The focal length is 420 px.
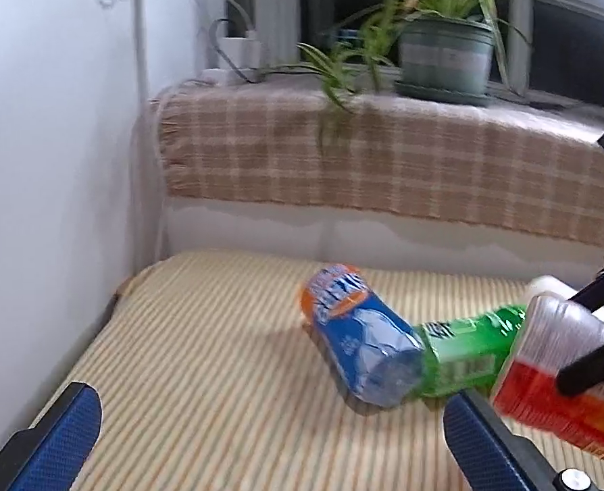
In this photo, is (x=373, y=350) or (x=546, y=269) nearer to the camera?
(x=373, y=350)

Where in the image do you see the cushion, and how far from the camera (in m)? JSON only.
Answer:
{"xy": [199, 485], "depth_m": 0.234}

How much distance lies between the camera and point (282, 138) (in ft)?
1.57

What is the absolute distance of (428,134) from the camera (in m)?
0.45

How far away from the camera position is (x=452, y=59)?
489 mm

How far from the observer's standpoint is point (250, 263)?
513mm

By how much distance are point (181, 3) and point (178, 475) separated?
60.4 centimetres

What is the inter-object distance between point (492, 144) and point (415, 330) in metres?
0.26

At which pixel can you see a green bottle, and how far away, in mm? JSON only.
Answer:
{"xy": [469, 347], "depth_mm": 291}

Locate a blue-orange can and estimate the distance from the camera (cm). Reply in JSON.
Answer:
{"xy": [361, 337], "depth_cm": 29.5}

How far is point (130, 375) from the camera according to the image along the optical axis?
12.72 inches

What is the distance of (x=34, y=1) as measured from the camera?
0.27 m

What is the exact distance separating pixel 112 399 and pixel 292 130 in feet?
1.13

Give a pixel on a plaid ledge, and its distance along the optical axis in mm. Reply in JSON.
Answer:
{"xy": [401, 169], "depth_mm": 472}

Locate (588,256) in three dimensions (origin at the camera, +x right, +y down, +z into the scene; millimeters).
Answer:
(387, 8, 464)

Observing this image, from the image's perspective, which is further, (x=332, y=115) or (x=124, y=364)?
(x=332, y=115)

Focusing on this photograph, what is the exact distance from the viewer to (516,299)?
1.466 feet

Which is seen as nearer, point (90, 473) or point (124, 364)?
point (90, 473)

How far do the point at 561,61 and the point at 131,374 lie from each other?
1333mm

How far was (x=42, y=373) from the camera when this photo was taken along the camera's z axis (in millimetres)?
347

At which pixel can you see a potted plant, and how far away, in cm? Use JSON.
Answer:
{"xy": [442, 54], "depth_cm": 49.2}

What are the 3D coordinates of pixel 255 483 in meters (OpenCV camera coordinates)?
(-0.028, 0.155, 0.239)
